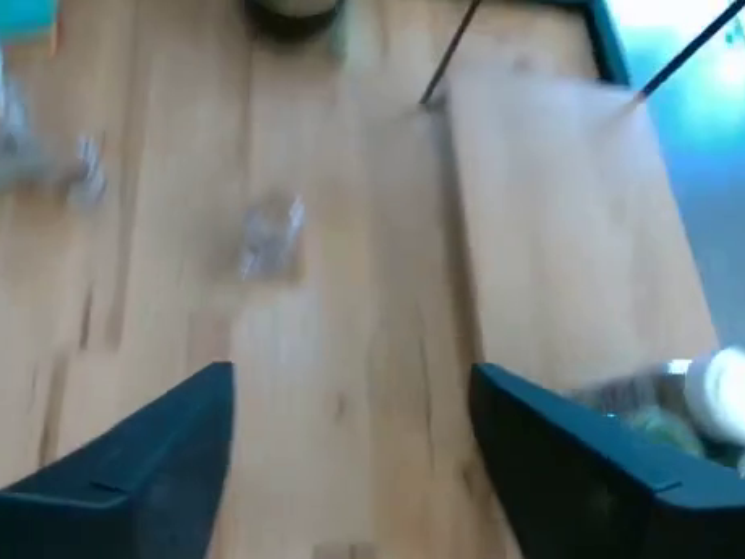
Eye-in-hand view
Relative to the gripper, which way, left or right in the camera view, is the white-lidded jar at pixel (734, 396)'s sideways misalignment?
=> right
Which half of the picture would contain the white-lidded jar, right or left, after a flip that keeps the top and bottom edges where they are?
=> left
